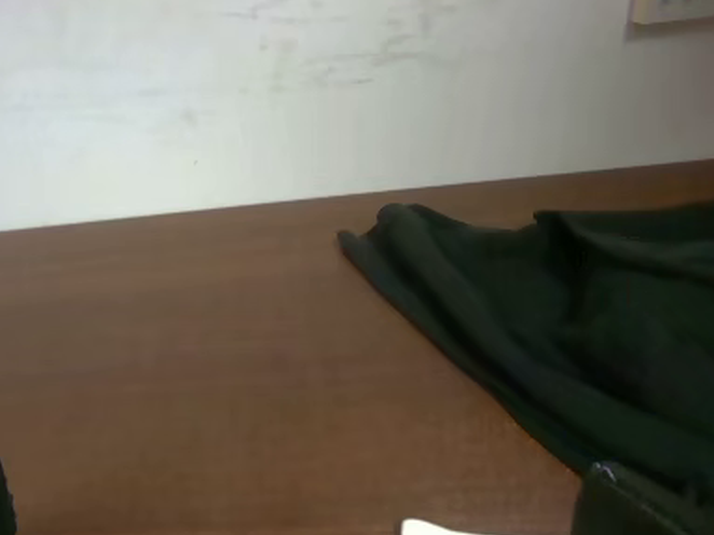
Query: Which is closer to the camera if you compare point (439, 274) and the white wall at pixel (168, 64)?
Result: point (439, 274)
Query: Could you work out the distance between point (178, 461) and the white wall at pixel (168, 64)? Give it in cm. Number only.
Result: 37.5
Query: Say the depth of point (403, 105). Give it in cm. Number only.
Result: 59.1
Query: Determine whether point (178, 461) is located at a distance greater than 70 cm from the camera. Return a boolean.
Result: false
Query: Calculate the distance from point (403, 105) to point (142, 278). Give it in cm. Number only.
Result: 29.5
Query: Camera distance of point (21, 293)? Give it in cm. Number only.
Result: 48.8
